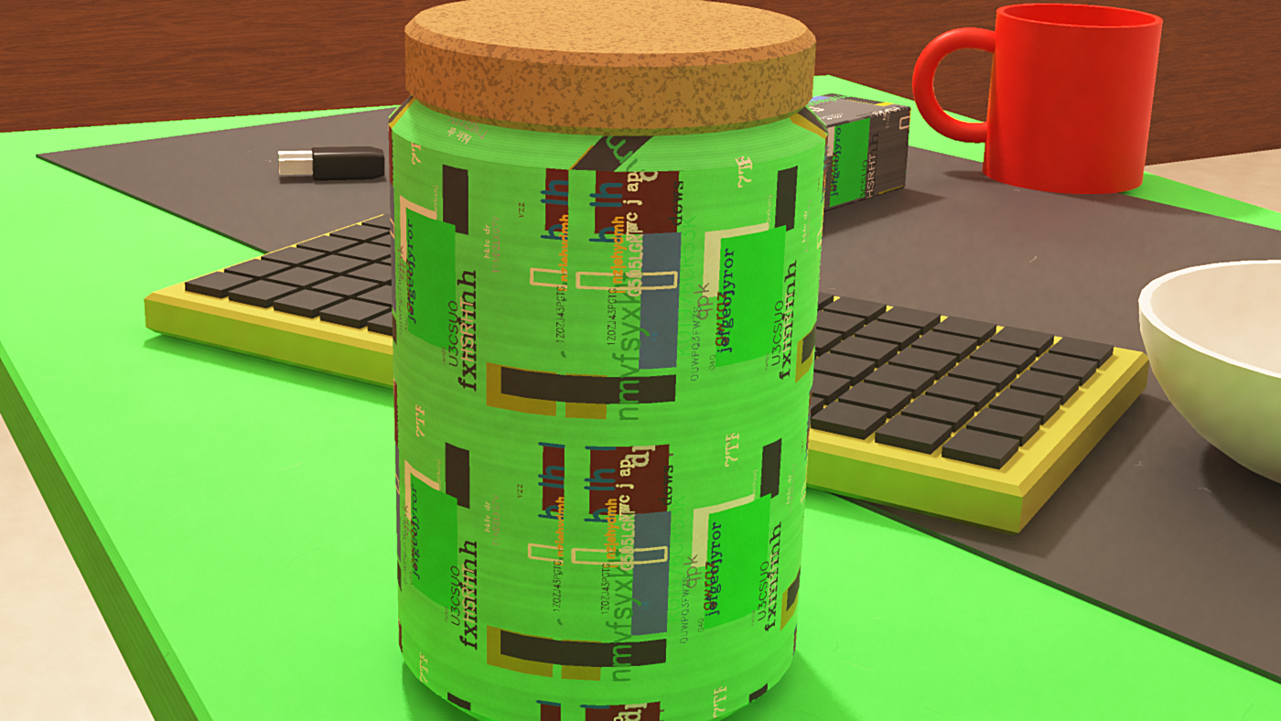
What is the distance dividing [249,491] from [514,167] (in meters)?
0.191

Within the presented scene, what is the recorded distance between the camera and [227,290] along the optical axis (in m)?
0.583

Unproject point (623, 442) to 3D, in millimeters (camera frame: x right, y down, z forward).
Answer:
(-3, 15, 330)

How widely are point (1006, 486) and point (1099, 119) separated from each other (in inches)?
15.59

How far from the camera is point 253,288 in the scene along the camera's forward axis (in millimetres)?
583

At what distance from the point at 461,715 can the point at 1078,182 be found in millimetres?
529

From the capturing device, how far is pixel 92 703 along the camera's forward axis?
68.30 inches

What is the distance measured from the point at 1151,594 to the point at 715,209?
0.571 feet

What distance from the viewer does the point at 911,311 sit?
0.579 metres

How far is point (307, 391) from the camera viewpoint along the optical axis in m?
0.547

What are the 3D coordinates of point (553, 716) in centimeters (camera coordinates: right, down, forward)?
(-1.7, 7.1, 35.0)

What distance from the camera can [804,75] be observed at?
336 millimetres

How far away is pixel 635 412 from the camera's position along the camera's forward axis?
1.077ft

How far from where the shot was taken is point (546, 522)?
33.6cm

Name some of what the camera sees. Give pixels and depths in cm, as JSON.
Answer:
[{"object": "mug", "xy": [1056, 95], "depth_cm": 80.3}, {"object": "jar", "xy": [603, 353], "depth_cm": 32.4}]

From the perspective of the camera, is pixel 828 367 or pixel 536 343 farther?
pixel 828 367

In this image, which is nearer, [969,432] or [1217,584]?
[1217,584]

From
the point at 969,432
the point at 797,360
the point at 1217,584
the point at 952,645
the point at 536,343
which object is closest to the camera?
the point at 536,343
